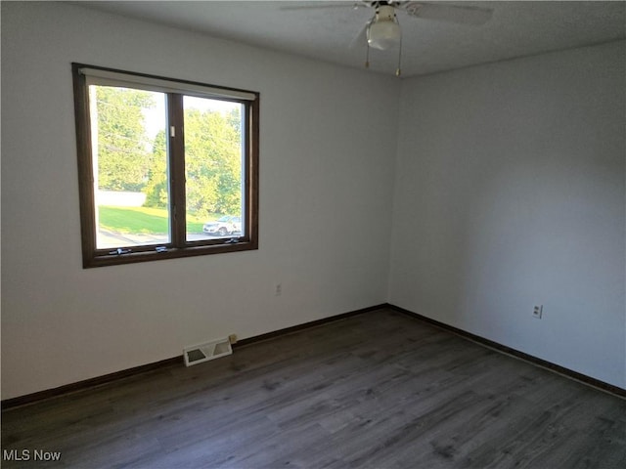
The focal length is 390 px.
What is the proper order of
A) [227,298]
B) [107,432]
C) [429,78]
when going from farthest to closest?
1. [429,78]
2. [227,298]
3. [107,432]

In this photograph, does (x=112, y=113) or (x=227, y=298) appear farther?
(x=227, y=298)

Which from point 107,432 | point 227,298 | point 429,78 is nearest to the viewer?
point 107,432

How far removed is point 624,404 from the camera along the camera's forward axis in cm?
272

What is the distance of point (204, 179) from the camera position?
122 inches

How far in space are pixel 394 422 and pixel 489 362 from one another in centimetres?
128

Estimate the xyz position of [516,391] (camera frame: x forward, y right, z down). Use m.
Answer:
(2.84, 1.48, 1.14)

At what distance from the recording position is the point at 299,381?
2.88 m

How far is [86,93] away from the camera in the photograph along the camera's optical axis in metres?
2.48

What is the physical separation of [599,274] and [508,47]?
1806 mm

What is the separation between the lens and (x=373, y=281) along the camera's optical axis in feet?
14.3

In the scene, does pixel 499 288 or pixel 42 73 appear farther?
pixel 499 288

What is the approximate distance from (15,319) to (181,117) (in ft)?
5.56

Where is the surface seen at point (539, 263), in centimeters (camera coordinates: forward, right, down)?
(320, 185, 24)

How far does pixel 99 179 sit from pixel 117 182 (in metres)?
0.11

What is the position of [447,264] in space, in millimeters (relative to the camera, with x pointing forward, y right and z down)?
(3896, 1339, 297)

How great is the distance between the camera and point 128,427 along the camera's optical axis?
232cm

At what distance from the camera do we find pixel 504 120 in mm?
3350

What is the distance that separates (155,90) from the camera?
2.71 metres

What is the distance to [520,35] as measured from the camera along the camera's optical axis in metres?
2.64

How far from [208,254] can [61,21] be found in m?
1.77

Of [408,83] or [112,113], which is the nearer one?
[112,113]

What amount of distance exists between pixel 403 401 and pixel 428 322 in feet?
5.10
